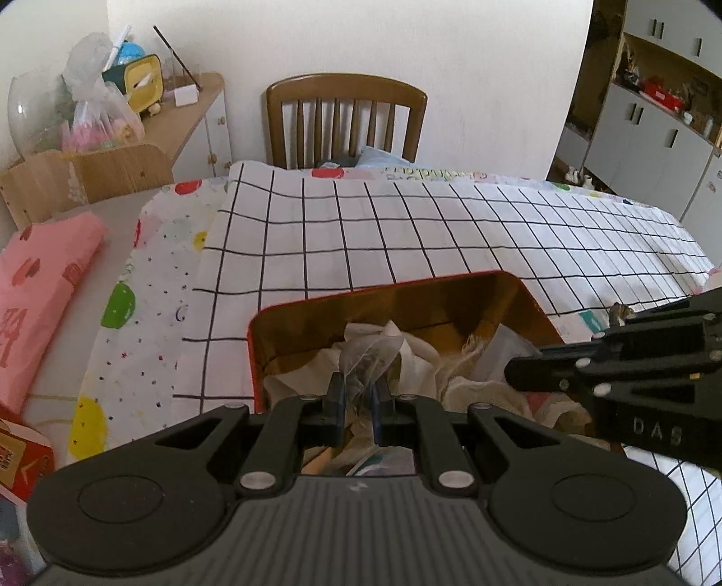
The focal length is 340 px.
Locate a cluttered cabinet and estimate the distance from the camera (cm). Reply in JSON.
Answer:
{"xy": [189, 112], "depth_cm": 56.6}

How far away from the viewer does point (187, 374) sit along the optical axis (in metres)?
0.217

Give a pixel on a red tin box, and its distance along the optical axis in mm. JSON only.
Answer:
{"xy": [528, 299], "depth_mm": 208}

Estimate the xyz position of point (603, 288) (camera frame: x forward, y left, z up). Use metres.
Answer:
(0.314, -0.284, 0.014)

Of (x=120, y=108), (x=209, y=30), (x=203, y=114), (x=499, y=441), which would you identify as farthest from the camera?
(x=209, y=30)

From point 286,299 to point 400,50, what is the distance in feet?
3.115

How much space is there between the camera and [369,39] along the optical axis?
2.541 ft

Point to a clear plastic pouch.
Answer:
(372, 354)

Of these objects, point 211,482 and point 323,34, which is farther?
point 323,34

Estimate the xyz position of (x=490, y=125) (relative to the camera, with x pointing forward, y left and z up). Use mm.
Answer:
(1051, -489, 643)

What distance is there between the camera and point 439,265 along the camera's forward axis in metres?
0.314

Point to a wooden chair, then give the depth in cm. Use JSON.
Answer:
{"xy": [346, 89], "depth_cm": 81.3}

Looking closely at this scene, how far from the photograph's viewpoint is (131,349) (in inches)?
8.91

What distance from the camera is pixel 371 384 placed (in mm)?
136

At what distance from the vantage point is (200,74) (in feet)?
2.424

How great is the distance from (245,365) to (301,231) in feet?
0.517

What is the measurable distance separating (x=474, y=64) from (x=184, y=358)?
3.802ft

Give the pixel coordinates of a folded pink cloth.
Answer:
(36, 289)

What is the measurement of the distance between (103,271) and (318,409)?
311 millimetres

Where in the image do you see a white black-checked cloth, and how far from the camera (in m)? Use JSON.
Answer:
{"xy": [406, 234], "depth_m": 0.339}

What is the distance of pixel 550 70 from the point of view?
0.882m

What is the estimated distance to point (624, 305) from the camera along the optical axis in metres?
0.280

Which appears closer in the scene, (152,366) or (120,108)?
(152,366)
